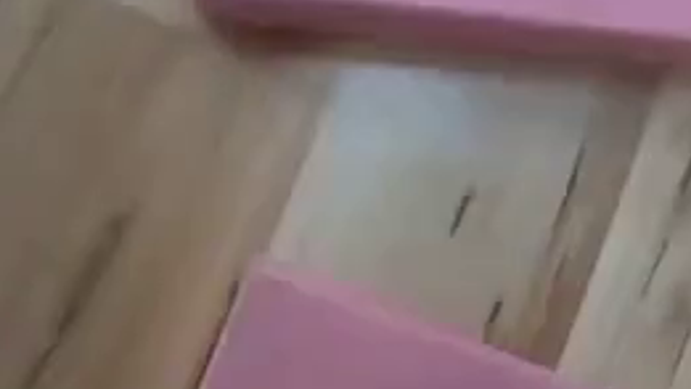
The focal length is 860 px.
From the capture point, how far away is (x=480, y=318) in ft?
0.40

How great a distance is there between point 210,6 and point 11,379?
53 mm

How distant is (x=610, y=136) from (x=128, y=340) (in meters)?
0.07

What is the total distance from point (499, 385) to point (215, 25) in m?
0.06

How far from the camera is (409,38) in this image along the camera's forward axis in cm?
12.1

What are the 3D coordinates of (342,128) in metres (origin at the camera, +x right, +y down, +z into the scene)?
(0.000, -0.009, 0.121)

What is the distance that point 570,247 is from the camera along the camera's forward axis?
0.12 metres

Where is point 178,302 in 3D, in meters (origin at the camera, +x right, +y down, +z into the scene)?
(-0.021, 0.014, 0.116)

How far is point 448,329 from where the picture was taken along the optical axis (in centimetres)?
12.0

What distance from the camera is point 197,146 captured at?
119 millimetres

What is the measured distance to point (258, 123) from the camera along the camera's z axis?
0.12 m

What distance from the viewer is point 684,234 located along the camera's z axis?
125 mm

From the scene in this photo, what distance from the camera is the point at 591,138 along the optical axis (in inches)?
4.92

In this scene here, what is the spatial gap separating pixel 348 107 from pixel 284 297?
0.097ft

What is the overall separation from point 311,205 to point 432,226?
0.056 ft

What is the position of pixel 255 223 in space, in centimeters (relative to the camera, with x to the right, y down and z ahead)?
(-1.1, 0.4, 11.8)

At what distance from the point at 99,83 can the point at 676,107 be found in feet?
0.27

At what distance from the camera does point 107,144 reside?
0.12m
